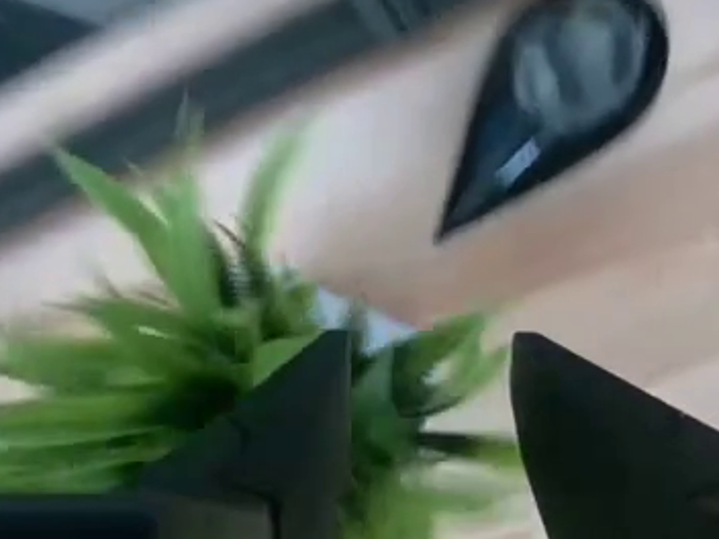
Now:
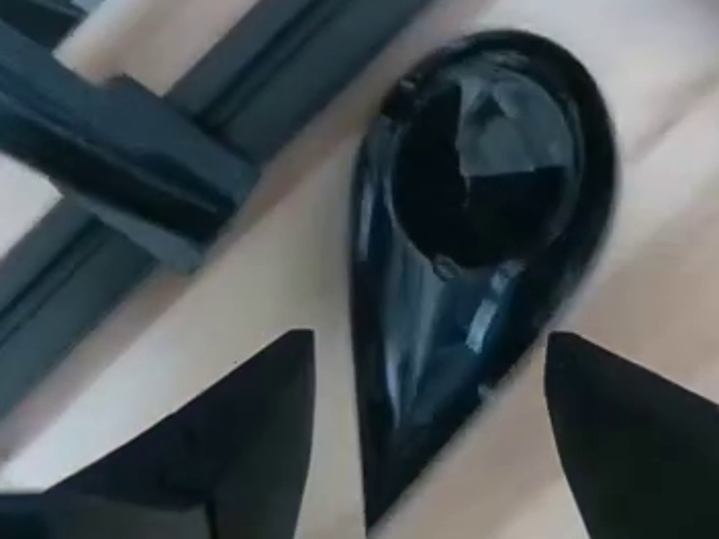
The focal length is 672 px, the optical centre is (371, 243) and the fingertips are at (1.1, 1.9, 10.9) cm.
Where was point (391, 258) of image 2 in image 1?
[500, 101]
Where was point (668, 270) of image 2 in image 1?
[675, 170]
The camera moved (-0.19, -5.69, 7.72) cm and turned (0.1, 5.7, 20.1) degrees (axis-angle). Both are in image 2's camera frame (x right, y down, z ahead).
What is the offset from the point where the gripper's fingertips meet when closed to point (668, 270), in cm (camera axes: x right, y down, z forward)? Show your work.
Same point in image 1: (675, 170)
Lens distortion: small
Corrected for the turn = (675, 170) rotated by (-0.1, -5.7, -20.1) degrees = (558, 89)
Shift in y = 89 - 270 = -181 px
Pixels from centre = 89 - 243 = -154 px
Depth = (focal length * move down - pixels from centre * move ahead) / shift = (672 * (-5.69) - (-154) * 7.72) / (-181) = (-3823.68 - (-1188.88)) / (-181) = -2634.8 / (-181) = 14.6 cm
Right of the camera = (x - centre x) * depth / focal length = (668 - 371) * 14.6 / 672 = 6.5 cm
Down from the camera = (y - centre y) * depth / focal length = (270 - 243) * 14.6 / 672 = 0.6 cm
Offset = (right, down, depth) - fingertips = (6.5, 0.6, 14.6) - (1.1, 1.9, 10.9) = (5.4, -1.3, 3.7) cm
Would closing now pinch that exact spot? no
